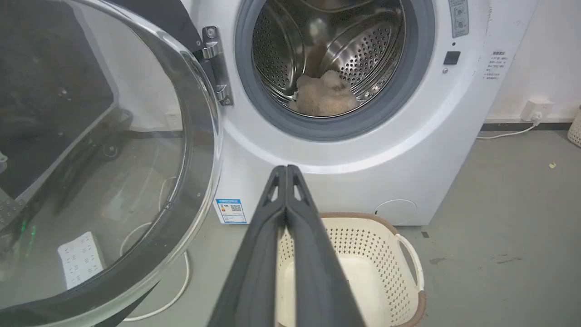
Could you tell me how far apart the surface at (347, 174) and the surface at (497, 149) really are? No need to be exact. Around 34 in
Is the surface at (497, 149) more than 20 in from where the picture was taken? Yes
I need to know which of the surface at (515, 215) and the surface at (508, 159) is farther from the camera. The surface at (508, 159)
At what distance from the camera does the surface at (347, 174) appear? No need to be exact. Around 20 in
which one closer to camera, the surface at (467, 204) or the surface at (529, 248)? The surface at (529, 248)
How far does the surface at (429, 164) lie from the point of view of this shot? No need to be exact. Around 19 in
